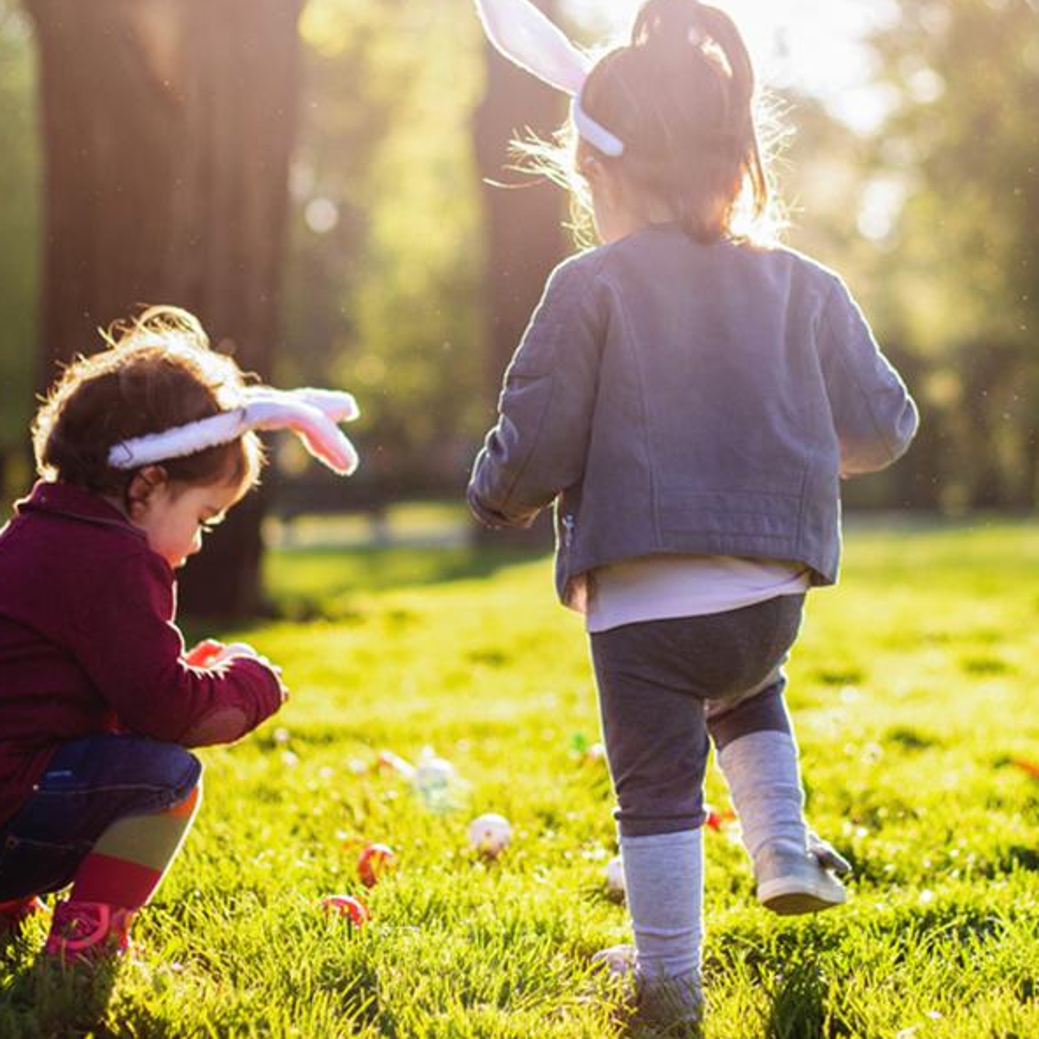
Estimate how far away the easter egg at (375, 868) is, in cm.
379.3
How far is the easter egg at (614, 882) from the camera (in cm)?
371.9
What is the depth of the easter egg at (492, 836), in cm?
403.1
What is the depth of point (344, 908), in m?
3.359
